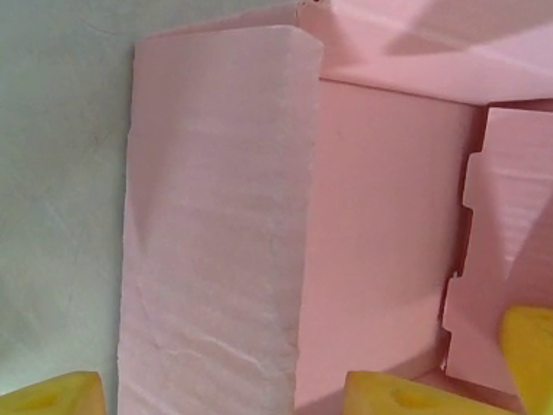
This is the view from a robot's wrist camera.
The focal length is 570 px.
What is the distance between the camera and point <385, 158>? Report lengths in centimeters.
Approximately 17.4 centimeters
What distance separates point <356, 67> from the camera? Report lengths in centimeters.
Approximately 13.2 centimeters
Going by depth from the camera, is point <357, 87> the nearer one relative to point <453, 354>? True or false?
True
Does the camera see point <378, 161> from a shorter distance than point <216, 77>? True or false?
False
